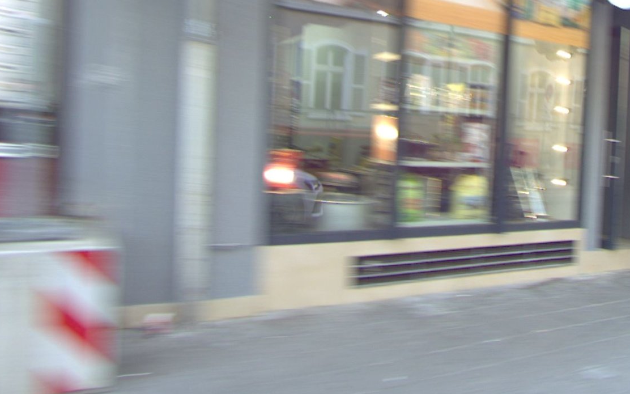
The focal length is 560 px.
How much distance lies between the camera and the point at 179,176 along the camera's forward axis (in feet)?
12.9

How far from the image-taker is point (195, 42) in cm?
386

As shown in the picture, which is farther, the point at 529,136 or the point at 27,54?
the point at 529,136

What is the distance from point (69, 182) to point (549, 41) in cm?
432

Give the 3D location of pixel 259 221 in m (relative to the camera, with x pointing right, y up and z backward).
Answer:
(-0.40, -0.17, -4.31)

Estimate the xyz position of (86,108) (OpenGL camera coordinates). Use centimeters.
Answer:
(-143, 55, -376)

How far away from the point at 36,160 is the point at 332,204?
209 centimetres

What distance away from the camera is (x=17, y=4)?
11.3ft

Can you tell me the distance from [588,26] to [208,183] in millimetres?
4086

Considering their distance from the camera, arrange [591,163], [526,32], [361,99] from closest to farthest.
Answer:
[526,32], [591,163], [361,99]

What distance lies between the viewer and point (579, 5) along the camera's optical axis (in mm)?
5319

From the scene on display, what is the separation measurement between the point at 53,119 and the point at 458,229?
3291 mm

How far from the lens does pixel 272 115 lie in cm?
504

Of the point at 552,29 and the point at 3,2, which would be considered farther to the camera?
the point at 552,29

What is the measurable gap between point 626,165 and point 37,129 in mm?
6171

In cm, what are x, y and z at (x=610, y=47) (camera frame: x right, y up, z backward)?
(326, 158, -567)

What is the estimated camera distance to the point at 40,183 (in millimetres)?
3848

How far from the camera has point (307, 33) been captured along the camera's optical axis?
1364 cm

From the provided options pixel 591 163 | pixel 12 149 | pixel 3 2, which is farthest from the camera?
pixel 591 163

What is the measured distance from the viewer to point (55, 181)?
12.9 ft

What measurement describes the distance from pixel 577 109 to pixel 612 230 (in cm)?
204

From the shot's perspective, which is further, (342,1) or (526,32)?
(526,32)

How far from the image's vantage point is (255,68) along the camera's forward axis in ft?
13.5
